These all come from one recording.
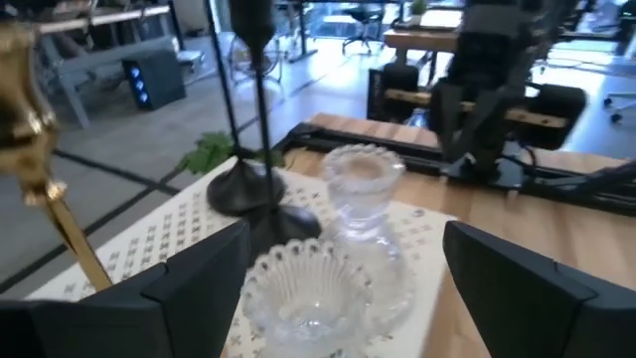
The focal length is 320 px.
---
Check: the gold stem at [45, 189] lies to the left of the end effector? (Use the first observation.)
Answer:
yes
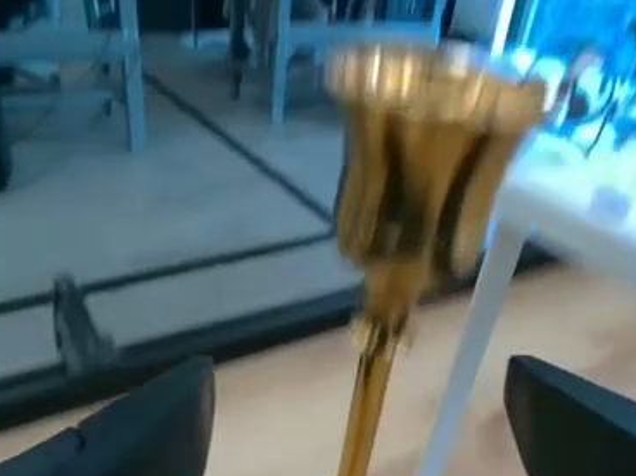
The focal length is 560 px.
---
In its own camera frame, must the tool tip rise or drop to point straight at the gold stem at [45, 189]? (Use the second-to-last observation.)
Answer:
up
